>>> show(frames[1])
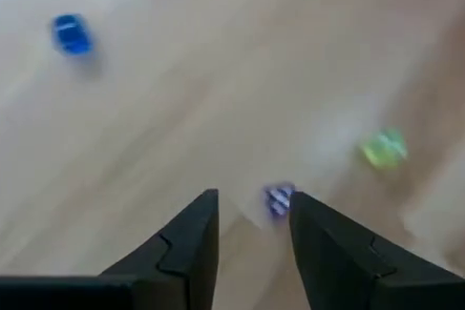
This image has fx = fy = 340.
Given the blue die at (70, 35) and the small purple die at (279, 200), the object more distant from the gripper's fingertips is the blue die.
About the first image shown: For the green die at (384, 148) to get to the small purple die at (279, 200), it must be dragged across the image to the left.
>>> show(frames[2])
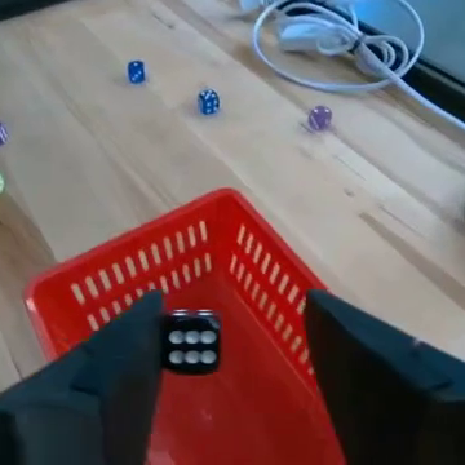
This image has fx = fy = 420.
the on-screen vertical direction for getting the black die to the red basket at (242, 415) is down
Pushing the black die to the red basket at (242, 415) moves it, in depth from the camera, farther
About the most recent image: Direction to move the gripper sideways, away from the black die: right.
